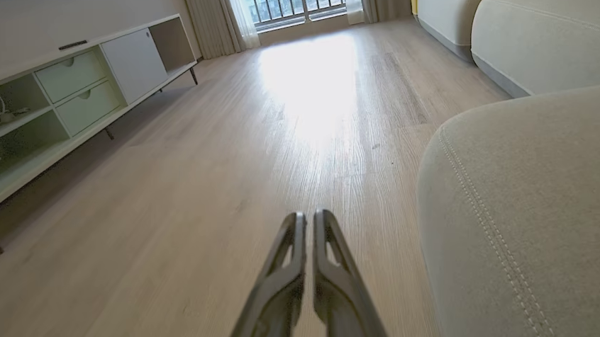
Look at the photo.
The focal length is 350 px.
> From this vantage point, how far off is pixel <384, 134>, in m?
1.26 m
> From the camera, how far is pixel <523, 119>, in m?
0.42 m
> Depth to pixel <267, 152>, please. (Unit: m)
1.35 m
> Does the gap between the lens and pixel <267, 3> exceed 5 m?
No
